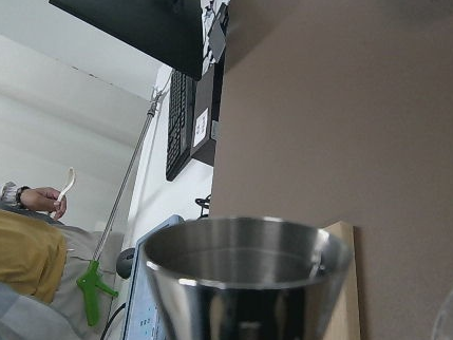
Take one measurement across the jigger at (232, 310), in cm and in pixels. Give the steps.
Real size ≈ 6.5 cm
Opposite edges: (158, 310), (332, 310)
Size in pixels = 332 − 158 = 174 px
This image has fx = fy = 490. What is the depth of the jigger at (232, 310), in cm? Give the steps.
Depth = focal length × real size ÷ size in pixels = 490 × 6.5 ÷ 174 = 18.3 cm
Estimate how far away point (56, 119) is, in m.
2.570
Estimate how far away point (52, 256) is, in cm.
131.7
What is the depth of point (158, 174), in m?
1.392
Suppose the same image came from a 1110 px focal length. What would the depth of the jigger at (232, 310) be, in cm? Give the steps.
Depth = focal length × real size ÷ size in pixels = 1110 × 6.5 ÷ 174 = 41.5 cm
